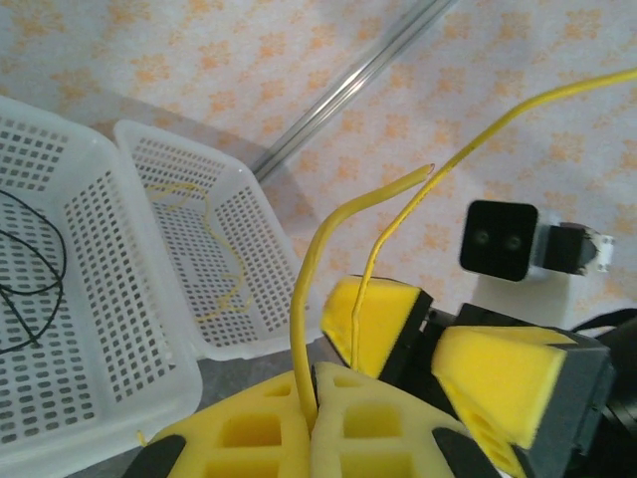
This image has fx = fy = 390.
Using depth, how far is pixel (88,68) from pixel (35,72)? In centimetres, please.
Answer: roughly 5.7 cm
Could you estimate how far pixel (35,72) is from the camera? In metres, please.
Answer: Looks like 0.459 m.
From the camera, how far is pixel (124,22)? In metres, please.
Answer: The camera is 0.465 m from pixel (124,22).
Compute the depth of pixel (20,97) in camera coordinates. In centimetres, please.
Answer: 47.4 cm.
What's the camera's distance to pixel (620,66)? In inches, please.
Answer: 22.8 in or so.
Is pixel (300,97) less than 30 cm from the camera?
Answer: no
